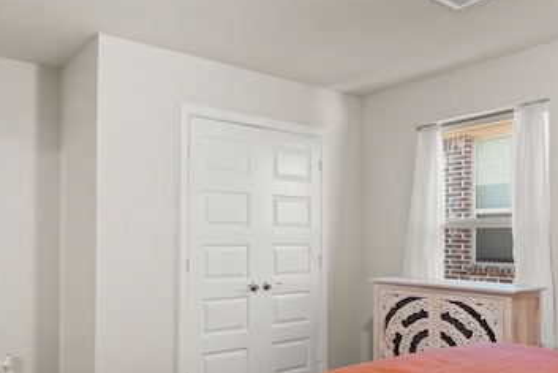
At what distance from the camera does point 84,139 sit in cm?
314

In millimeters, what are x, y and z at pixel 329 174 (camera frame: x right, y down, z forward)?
(400, -88, 4348)

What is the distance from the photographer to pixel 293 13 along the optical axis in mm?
2958

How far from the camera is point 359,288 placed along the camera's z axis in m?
4.51

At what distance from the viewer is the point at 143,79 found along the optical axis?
3.21 m

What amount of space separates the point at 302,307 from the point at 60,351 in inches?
74.9

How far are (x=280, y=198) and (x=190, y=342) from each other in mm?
1320

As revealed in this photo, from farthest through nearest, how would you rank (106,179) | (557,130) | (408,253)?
(408,253) → (557,130) → (106,179)

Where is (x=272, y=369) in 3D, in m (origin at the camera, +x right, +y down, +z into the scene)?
(-0.05, 1.40, 3.77)

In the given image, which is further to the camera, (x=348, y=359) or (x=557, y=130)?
(x=348, y=359)

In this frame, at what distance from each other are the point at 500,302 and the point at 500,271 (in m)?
0.72

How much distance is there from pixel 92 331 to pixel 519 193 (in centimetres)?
291

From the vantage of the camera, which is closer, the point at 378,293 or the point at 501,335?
the point at 501,335

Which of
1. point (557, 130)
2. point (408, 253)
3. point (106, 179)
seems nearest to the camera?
point (106, 179)

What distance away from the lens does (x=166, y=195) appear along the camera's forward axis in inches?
128

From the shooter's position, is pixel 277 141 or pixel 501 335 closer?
pixel 501 335

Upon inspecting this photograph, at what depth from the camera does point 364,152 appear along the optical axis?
15.3 ft

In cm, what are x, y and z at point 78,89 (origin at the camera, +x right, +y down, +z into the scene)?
(-136, -66, 328)

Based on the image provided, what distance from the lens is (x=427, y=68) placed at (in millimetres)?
4012

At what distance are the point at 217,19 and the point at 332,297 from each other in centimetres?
247

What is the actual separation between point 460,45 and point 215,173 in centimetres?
179

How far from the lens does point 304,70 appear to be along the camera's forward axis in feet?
12.8

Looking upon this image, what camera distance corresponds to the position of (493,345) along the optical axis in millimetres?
2565
